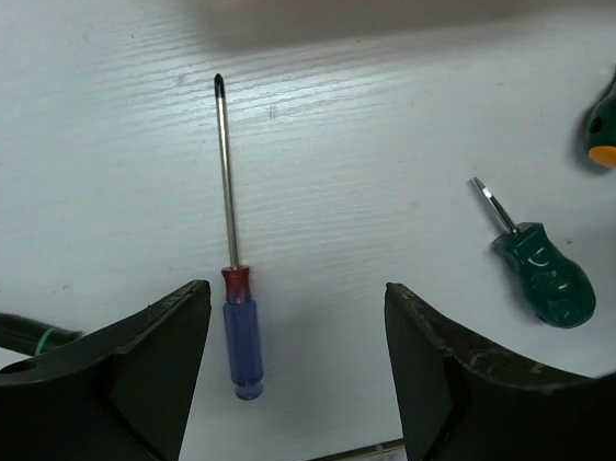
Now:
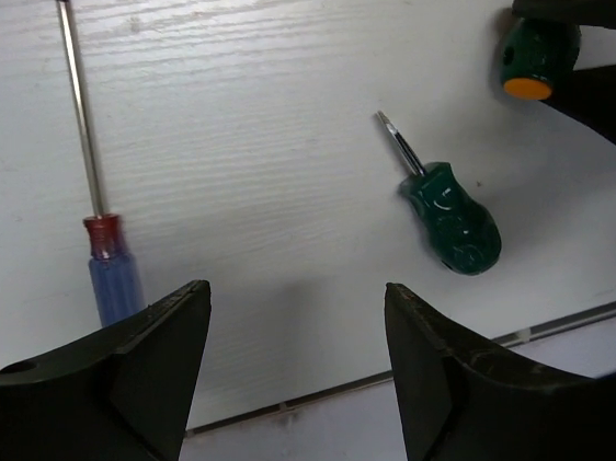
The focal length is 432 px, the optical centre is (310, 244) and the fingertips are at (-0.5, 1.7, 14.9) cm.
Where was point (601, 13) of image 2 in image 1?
out of view
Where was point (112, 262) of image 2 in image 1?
[242, 306]
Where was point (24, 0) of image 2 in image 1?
[192, 97]
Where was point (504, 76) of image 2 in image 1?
[590, 143]
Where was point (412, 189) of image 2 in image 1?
[506, 247]
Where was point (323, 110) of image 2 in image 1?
[425, 177]
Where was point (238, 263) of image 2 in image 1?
[345, 310]
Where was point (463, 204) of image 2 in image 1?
[557, 261]
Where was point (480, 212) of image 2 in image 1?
[573, 269]
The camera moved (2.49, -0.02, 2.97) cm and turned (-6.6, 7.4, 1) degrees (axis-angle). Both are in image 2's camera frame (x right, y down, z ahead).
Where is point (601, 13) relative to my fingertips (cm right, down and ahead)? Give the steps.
In image 1: out of view, so can't triangulate
Depth by eye ≈ 15.8 cm
Right of the camera ≈ 10.8 cm
Down from the camera ≈ -8.6 cm
From the fingertips = (right, down, depth) - fingertips = (10.8, -8.6, 15.8) - (-0.5, 1.7, 14.9) = (11.3, -10.3, 0.9) cm
Would the fingertips close on that exact spot? no
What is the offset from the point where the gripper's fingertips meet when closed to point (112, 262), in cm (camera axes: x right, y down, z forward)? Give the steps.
In image 1: (242, 306)
Lens distortion: small
Without the rotation = (242, 306) rotated by (6.6, -7.4, -1) degrees = (185, 259)
Parallax in x = 185 - 112 = 73 px
Pixels from centre = 185 - 310 = -125 px
Depth = (focal length * move right - pixels from centre * move ahead) / parallax = (432 * 2.49 - (-125) * 2.97) / 73 = (1075.68 - (-371.25)) / 73 = 1446.93 / 73 = 19.8 cm
Right of the camera = (x - centre x) * depth / focal length = (112 - 310) * 19.8 / 432 = -9.1 cm
Down from the camera = (y - centre y) * depth / focal length = (262 - 244) * 19.8 / 432 = 0.8 cm
From the fingertips = (right, down, depth) - fingertips = (-9.1, 0.8, 19.8) - (-0.5, 1.7, 14.9) = (-8.6, -0.9, 4.9) cm
Would the fingertips close on that exact spot? no
